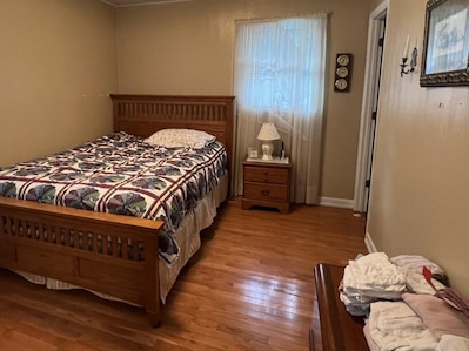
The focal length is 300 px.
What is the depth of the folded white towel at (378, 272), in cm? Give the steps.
Opposite edges: (341, 281), (407, 282)
Physical size ≈ 24.7 cm
Size in pixels = √((407 − 341)² + (282 − 281)²) = 66 px
Depth = focal length × physical size ÷ size in pixels = 300 × 24.7 ÷ 66 = 112.3 cm
